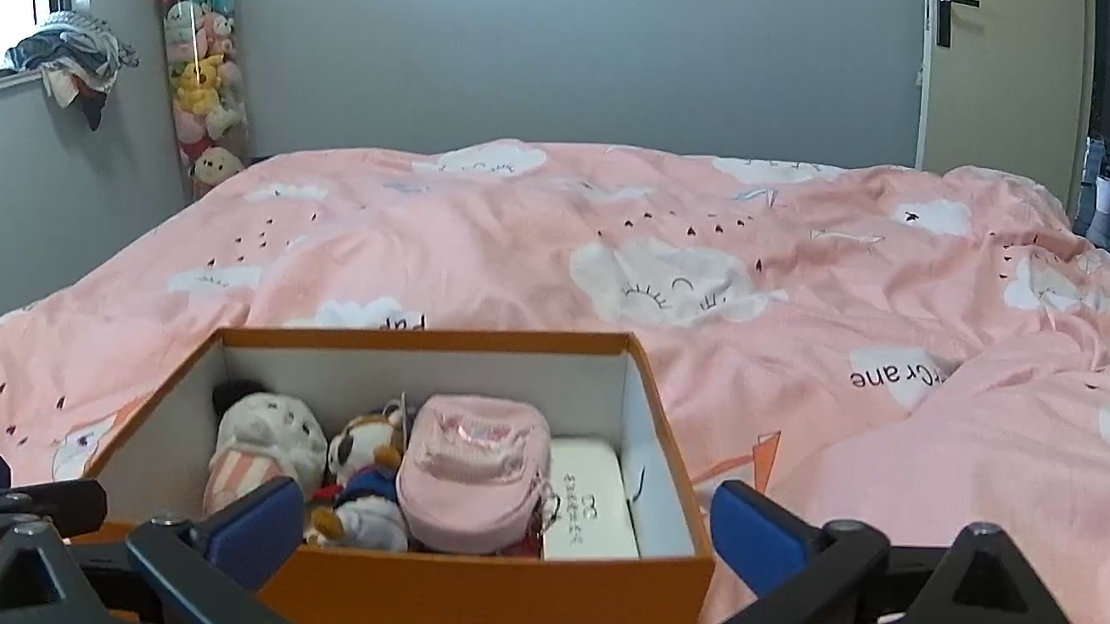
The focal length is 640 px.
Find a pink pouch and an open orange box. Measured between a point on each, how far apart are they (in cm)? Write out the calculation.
Pink pouch: at (474, 470), depth: about 36.7 cm
Open orange box: at (487, 589), depth: about 22.7 cm
Gap across the image: about 2.0 cm
Depth gap = 36.7 - 22.7 = 14.0 cm
Total distance = sqrt(gap across the image^2 + depth gap^2) = sqrt(2.0^2 + 14.0^2) = 14.1 cm
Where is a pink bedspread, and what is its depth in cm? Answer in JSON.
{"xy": [733, 271], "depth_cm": 66.2}
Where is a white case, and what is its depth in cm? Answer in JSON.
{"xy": [589, 508], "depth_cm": 37.7}
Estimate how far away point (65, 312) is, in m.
0.639
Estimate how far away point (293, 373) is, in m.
0.429
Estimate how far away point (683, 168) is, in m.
1.068
